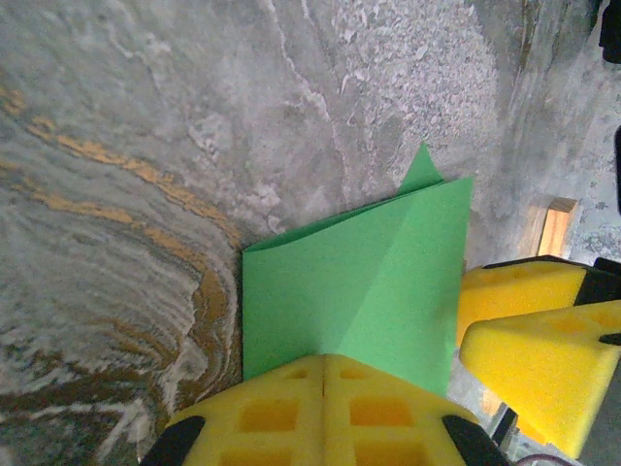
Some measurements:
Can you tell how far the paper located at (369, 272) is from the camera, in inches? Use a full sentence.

Along the camera's viewing axis, the paper located at (369, 272) is 3.9 inches out.

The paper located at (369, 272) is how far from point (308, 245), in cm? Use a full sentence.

The estimated distance from the paper located at (369, 272) to point (308, 245) is 2.7 centimeters.

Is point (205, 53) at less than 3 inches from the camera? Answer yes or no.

Yes.

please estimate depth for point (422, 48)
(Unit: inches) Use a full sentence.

Relative to the camera, point (422, 48) sits at a depth of 3.7 inches.

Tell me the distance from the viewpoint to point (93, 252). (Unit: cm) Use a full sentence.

The camera sees point (93, 252) at a depth of 4.8 centimeters.

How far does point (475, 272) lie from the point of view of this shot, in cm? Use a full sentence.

Looking through the camera, point (475, 272) is about 16.4 centimeters away.

